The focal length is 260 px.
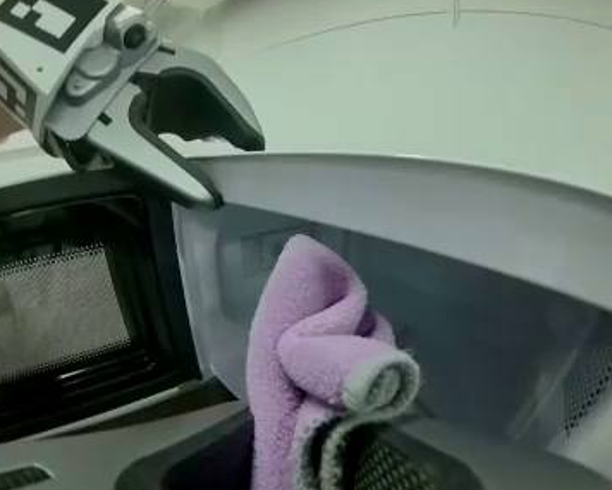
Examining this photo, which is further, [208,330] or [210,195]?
[208,330]

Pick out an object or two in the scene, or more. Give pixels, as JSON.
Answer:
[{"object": "folded purple cloth", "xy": [310, 355]}]

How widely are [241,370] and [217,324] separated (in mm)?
62

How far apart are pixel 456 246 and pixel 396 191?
1.15 inches

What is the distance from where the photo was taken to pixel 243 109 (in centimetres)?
19.4

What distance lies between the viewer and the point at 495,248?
7.3 centimetres

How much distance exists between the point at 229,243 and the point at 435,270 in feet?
0.926

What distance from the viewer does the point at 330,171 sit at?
0.110 m

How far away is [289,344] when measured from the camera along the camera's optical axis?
8.2 cm

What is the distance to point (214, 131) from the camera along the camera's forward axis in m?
0.212

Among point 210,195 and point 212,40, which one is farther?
point 212,40

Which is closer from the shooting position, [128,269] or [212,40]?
[128,269]

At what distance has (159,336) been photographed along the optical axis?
237 millimetres

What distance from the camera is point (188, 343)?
255 millimetres

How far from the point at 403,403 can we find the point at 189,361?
0.262 m

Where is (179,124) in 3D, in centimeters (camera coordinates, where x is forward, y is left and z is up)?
(21.2, 11.2, 10.9)

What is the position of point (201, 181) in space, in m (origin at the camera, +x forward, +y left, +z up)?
(0.163, 0.067, 0.042)

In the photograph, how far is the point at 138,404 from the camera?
0.750 feet
